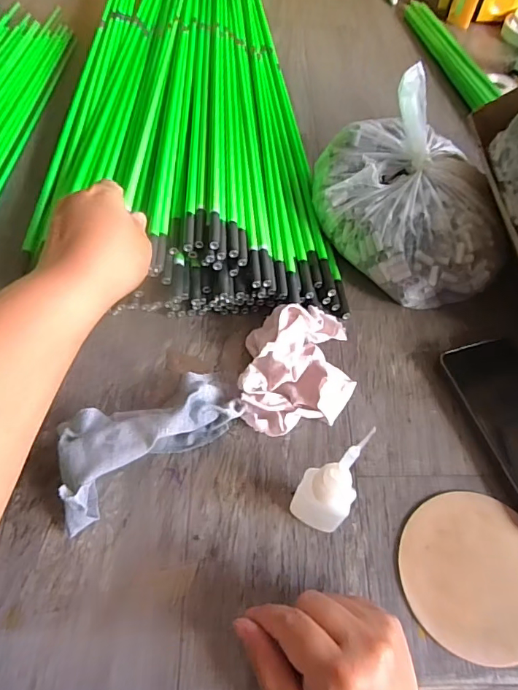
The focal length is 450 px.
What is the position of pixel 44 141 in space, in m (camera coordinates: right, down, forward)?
(-0.238, -0.224, 0.530)

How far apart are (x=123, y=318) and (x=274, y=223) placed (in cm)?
16.5

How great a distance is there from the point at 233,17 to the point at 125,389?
0.57 m

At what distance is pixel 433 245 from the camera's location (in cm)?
38.8

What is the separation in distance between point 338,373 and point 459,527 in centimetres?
14.3

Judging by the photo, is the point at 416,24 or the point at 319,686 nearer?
the point at 319,686

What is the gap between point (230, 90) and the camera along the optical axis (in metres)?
0.54

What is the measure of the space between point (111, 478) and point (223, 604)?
0.386 ft

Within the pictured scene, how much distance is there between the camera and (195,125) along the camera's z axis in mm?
487

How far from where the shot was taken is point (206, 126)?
485 mm

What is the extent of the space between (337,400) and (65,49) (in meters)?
0.62

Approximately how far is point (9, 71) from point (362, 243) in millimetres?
511

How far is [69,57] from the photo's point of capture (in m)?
0.64

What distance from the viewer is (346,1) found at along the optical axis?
77.2cm

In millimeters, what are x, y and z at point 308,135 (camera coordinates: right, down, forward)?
(62, -257, 572)

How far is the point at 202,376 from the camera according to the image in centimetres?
35.9

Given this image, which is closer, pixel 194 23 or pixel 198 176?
pixel 198 176

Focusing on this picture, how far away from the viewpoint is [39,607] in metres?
0.28

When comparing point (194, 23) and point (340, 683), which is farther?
point (194, 23)

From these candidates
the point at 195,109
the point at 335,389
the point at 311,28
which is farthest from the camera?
the point at 311,28

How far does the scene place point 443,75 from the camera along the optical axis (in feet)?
2.08

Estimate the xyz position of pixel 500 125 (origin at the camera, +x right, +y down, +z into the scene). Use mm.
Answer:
(221, -199, 414)

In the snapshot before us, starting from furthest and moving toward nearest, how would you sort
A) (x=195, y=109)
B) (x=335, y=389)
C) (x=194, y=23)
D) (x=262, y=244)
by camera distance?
(x=194, y=23)
(x=195, y=109)
(x=262, y=244)
(x=335, y=389)
